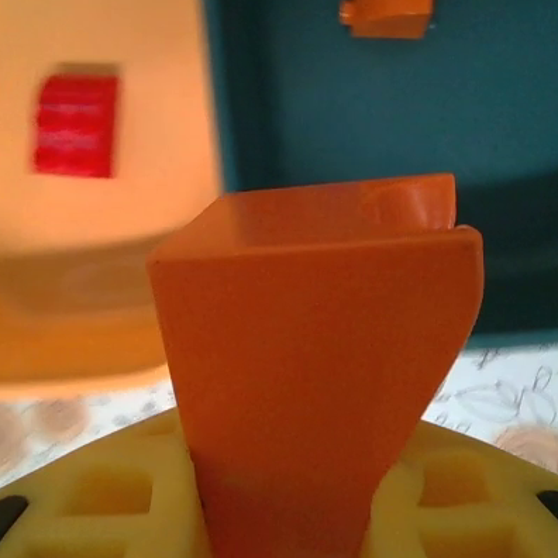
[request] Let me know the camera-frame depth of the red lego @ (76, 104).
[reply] 23.9 centimeters
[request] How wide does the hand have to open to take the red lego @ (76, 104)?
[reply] 3.4 centimeters
